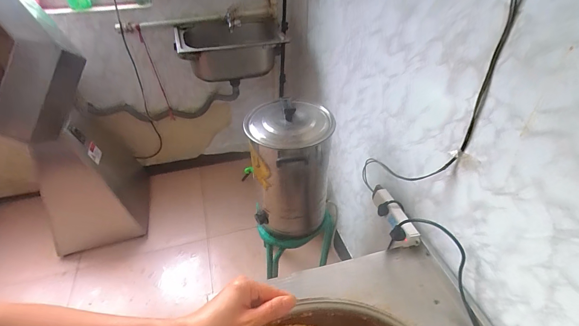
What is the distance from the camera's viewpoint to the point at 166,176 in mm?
1981

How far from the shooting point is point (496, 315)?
1.951 ft

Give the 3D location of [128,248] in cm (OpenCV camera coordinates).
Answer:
(-84.7, 45.1, 154.5)

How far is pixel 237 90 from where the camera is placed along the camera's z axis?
1.569 metres

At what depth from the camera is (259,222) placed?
1010 millimetres

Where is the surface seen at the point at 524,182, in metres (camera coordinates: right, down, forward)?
(0.396, 0.033, 0.497)

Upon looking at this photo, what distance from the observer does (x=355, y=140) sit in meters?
1.037

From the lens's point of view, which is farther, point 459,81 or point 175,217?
point 175,217

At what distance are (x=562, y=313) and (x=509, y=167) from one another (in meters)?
0.247

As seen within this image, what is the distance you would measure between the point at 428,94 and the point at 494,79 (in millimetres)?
170

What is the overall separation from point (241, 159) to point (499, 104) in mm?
1630

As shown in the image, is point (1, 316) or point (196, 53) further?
point (196, 53)

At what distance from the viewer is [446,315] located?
64.9cm

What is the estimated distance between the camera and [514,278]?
0.557 m

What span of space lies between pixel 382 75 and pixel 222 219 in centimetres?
121.5

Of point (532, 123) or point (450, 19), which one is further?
point (450, 19)

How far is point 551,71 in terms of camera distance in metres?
0.424

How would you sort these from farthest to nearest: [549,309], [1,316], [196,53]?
1. [196,53]
2. [549,309]
3. [1,316]

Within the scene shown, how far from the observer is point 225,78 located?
1.499 metres

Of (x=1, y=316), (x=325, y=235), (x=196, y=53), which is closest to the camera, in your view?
(x=1, y=316)

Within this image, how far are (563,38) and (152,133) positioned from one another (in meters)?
2.045

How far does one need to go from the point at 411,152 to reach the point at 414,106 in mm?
121

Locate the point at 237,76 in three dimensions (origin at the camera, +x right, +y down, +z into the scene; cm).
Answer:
(-25.4, -42.5, 144.3)
